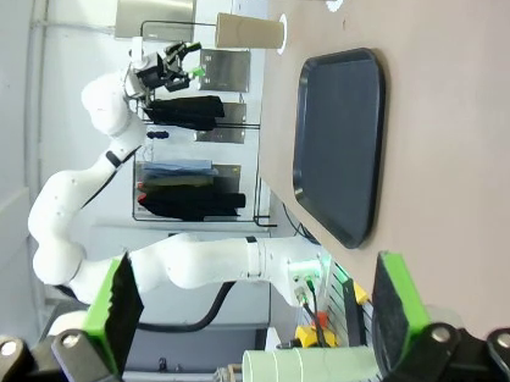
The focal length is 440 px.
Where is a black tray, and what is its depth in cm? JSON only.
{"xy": [337, 154], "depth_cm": 65.3}
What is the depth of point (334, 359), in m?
0.74
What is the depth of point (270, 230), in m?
4.50
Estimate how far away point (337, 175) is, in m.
0.65
